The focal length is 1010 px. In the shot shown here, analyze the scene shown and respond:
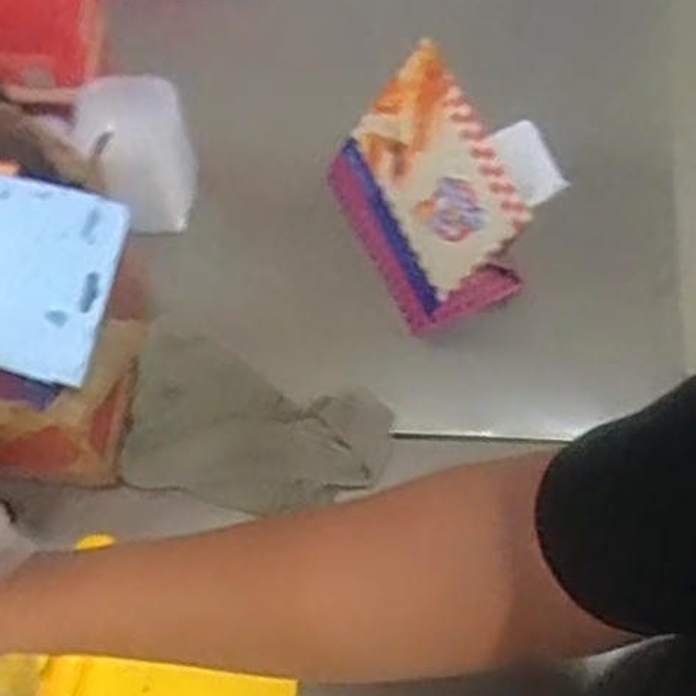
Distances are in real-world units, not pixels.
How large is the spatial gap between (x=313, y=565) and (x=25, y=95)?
23.33 inches

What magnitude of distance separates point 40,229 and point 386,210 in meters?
0.329

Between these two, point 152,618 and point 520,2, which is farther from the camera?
point 520,2

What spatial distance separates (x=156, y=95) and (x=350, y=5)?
40.5 centimetres

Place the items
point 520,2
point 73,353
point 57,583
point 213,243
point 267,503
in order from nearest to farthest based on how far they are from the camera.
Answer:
1. point 57,583
2. point 73,353
3. point 267,503
4. point 213,243
5. point 520,2

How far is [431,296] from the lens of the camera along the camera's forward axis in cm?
85.3

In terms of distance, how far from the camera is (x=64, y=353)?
1.950 ft

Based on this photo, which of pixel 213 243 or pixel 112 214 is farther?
pixel 213 243

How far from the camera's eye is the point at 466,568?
0.465 metres

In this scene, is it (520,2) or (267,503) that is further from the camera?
(520,2)

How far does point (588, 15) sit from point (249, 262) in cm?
54.2

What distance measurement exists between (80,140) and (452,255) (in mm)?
307

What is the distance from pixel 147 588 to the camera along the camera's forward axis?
45.2 cm

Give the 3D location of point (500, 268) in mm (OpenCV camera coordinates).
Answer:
(125, -64, 839)

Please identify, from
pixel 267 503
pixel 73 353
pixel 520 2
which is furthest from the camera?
pixel 520 2

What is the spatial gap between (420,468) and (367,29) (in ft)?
1.879

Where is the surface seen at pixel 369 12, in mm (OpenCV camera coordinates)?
(23, -367, 1143)

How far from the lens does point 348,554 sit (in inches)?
18.38

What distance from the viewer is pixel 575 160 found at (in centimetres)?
137.7

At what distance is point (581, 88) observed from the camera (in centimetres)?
127.8

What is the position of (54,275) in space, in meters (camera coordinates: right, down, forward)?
(-0.175, -0.042, 0.602)

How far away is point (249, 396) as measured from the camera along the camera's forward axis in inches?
32.56

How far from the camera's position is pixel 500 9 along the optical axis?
3.735 feet
